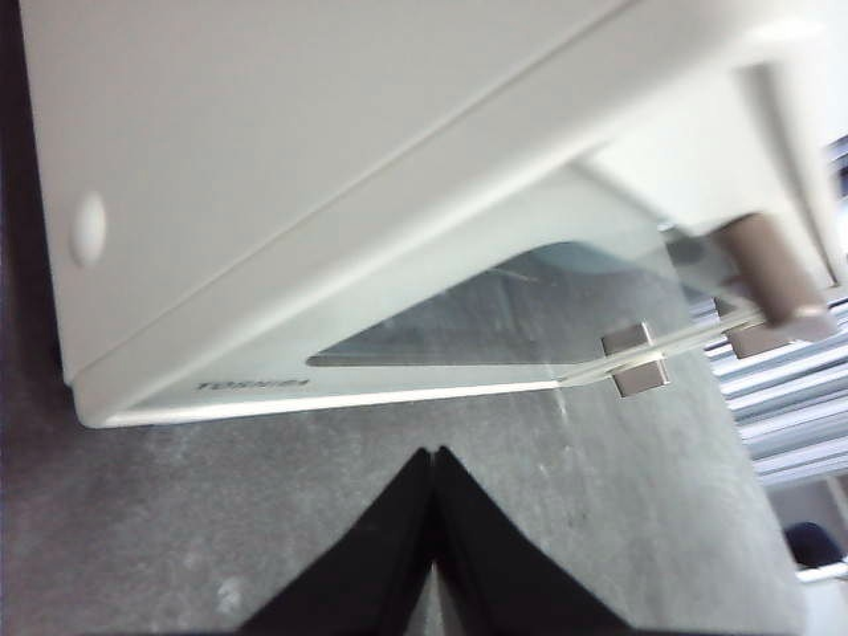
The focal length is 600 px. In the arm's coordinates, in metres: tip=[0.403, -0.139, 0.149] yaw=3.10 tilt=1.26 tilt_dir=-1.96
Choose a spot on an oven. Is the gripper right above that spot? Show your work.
Oven: at (265, 134)
Where the gripper would land: (136, 610)
Offset right in the image ≈ -0.059 m, ignoring height (the point only appears right of the landing spot because of the viewpoint)
Offset up in the image ≈ 0.046 m
Image right, in the arm's axes = (cos(yaw), sin(yaw)) = (cos(3.10), sin(3.10)) = (-0.999, 0.042)
Image up, in the arm's axes = (-sin(yaw), cos(yaw)) = (-0.042, -0.999)
Move = offset right * image right + offset up * image up = -0.059 * (-0.999, 0.042) + 0.046 * (-0.042, -0.999) = (0.057, -0.048) m
Target = tip + move = (0.403, -0.139) + (0.057, -0.048) = (0.460, -0.187) m
Distance to move = sqrt(0.057^2 + (-0.048)^2) = 0.075 m
Lined up (within 0.02 m)? 0.075 >= 0.02, so no
